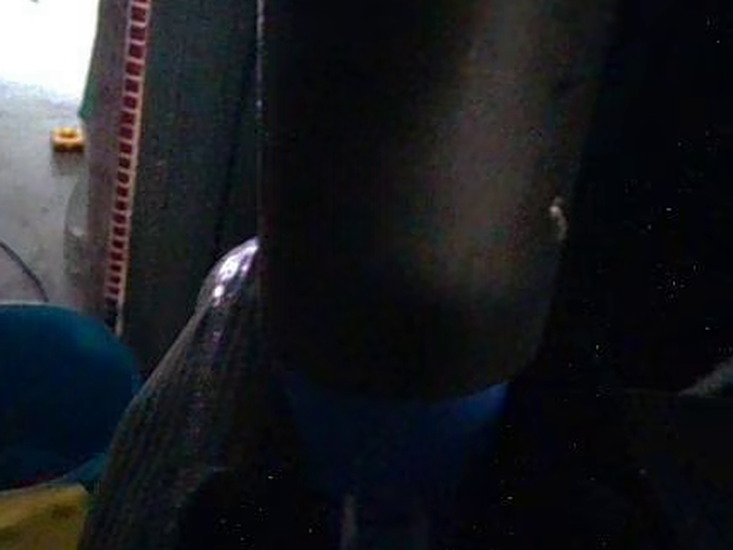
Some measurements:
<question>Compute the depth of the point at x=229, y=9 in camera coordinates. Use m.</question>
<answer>0.682 metres</answer>
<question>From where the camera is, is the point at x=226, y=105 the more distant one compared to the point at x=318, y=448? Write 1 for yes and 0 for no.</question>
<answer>1</answer>
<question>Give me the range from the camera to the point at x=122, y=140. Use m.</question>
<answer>0.739 metres</answer>
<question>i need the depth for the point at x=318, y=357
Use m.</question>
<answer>0.061 metres</answer>
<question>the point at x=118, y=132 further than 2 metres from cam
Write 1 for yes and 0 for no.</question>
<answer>0</answer>
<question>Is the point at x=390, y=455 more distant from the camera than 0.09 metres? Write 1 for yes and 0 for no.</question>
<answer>0</answer>
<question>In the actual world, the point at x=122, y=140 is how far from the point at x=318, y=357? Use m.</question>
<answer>0.746 metres</answer>
